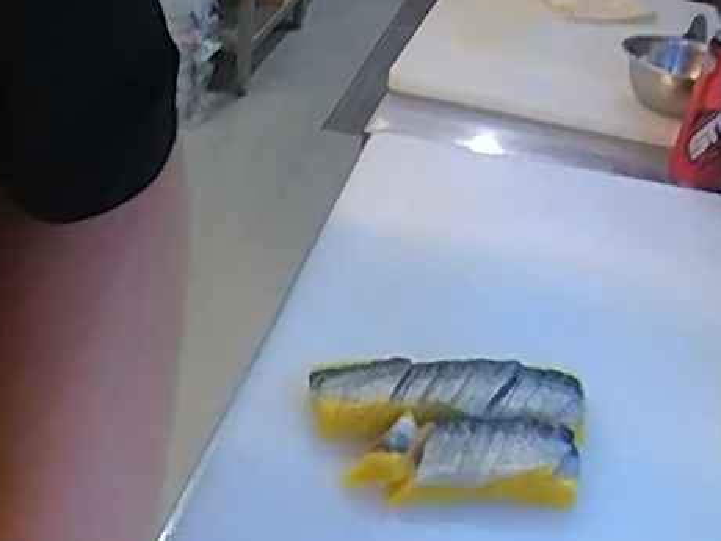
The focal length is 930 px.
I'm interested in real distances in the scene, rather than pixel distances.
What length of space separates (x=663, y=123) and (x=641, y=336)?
0.459 metres

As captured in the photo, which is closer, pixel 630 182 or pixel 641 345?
pixel 641 345

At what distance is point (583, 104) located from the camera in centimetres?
122.5

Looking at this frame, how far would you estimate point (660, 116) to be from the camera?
41.99 inches

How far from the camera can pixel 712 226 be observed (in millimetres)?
806

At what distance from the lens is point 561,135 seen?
40.38 inches

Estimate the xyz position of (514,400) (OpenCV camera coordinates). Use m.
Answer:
(0.088, 0.074, 0.539)

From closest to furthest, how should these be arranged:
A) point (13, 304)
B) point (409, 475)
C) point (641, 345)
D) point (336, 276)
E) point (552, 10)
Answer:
point (13, 304), point (409, 475), point (641, 345), point (336, 276), point (552, 10)

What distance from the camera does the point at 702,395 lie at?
0.630m

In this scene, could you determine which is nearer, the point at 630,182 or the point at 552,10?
the point at 630,182

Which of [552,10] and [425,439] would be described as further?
[552,10]

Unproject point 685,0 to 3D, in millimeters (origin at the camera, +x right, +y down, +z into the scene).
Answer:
(589, -488, 1679)

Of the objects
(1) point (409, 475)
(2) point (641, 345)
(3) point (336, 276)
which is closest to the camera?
(1) point (409, 475)

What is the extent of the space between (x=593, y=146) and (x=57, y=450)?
0.813 metres

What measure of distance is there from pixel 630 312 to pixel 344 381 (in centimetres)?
28.6

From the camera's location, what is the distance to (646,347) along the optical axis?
684mm

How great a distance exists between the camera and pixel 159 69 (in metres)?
0.370

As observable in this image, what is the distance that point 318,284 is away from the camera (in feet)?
2.754

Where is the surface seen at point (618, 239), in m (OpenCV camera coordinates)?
(0.216, -0.026, 0.784)

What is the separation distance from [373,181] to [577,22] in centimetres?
61.1

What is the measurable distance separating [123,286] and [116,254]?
0.040 ft

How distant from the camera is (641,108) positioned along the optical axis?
1.104 metres

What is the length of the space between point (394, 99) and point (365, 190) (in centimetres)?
27.7
